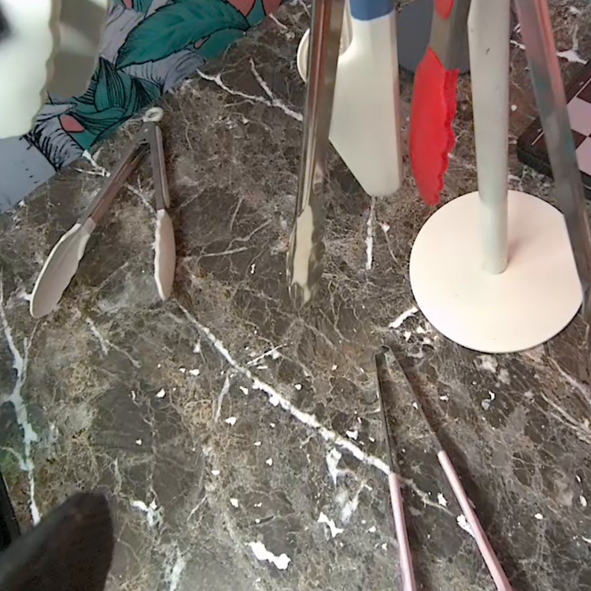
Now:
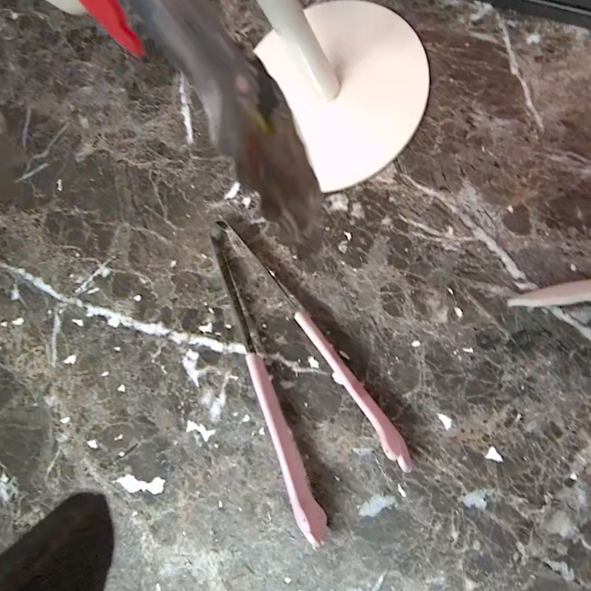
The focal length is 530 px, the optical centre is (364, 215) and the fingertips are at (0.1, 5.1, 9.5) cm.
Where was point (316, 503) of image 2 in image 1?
out of view
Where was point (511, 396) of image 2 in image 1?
out of view
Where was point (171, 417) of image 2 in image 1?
[306, 503]
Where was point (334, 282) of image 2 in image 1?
[473, 433]
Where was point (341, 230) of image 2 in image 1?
[486, 389]
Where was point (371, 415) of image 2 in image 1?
[493, 570]
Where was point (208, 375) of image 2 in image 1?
[345, 477]
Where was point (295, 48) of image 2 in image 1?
[487, 220]
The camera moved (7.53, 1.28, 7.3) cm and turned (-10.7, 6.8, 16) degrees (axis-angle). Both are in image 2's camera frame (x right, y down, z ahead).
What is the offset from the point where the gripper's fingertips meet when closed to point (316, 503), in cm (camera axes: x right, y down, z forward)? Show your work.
Same point in image 1: out of view, so can't triangulate
Estimated depth ≈ 27.9 cm
Right of the camera ≈ -2.5 cm
Down from the camera ≈ 14.2 cm
Offset = (right, down, depth) − fingertips = (-2.5, 14.2, 27.9) − (0.1, 5.1, 9.5) = (-2.6, 9.1, 18.4) cm
Between the fingers? no
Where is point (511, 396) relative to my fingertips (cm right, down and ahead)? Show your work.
Same point in image 1: out of view, so can't triangulate
Estimated depth ≈ 27.9 cm
Right of the camera ≈ 7.7 cm
Down from the camera ≈ 8.9 cm
Offset = (right, down, depth) − fingertips = (7.7, 8.9, 27.9) − (0.1, 5.1, 9.5) = (7.6, 3.8, 18.4) cm
Between the fingers? no
